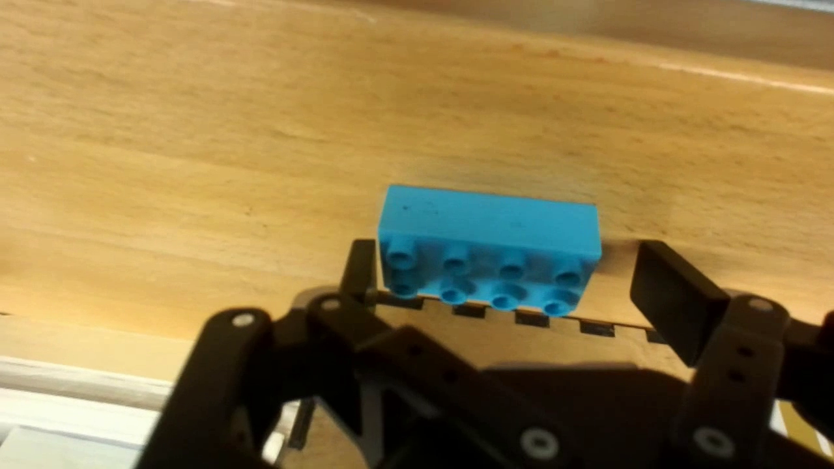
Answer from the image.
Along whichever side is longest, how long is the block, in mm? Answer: 63
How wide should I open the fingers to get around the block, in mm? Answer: 35
